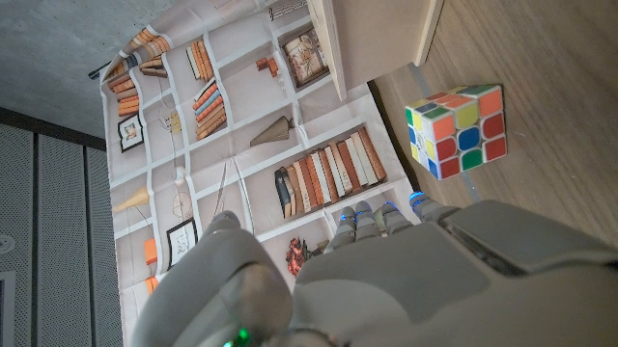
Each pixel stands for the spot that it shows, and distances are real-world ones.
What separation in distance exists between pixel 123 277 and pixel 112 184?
27.5 cm

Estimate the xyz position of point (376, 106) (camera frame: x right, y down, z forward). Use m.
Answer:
(0.155, -0.168, 0.501)

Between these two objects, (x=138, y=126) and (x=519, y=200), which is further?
(x=138, y=126)

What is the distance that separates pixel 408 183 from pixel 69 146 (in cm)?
173.9

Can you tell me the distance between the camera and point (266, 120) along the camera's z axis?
0.60m

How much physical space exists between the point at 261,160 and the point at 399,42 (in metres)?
0.42

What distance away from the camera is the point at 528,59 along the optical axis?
0.455 ft

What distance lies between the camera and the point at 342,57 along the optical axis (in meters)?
0.23

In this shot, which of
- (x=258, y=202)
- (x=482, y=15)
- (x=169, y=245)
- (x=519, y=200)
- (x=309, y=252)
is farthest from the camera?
(x=169, y=245)

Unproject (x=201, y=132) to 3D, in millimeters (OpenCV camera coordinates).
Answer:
(-331, -145, 652)

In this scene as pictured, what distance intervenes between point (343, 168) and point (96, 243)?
1451 millimetres

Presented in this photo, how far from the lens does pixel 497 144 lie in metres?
0.18

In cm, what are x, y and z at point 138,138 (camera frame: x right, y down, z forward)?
(-56.2, -13.9, 70.2)

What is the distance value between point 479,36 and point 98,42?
129.5 cm

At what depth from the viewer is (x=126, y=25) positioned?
848mm

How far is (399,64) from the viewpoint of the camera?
261 mm

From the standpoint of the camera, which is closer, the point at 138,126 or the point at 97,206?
the point at 138,126

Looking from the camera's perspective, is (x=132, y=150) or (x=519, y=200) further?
(x=132, y=150)

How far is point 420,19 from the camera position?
215mm

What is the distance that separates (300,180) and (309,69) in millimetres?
290

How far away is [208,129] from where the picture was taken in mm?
648

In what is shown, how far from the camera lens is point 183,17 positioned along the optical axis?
725mm

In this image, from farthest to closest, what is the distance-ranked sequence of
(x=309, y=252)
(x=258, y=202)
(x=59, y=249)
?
1. (x=59, y=249)
2. (x=258, y=202)
3. (x=309, y=252)
